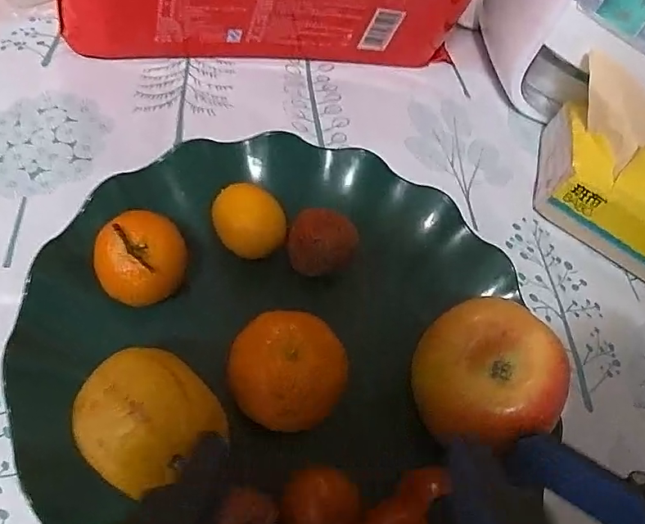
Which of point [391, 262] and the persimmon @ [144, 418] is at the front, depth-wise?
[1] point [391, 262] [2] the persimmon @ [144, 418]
2
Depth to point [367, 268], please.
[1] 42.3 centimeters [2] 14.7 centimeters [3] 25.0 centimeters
3
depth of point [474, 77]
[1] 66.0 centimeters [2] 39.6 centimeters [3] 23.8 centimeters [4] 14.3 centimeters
2
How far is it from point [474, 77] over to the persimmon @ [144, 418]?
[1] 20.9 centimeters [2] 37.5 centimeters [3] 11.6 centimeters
2
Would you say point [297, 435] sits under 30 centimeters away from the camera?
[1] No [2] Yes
2
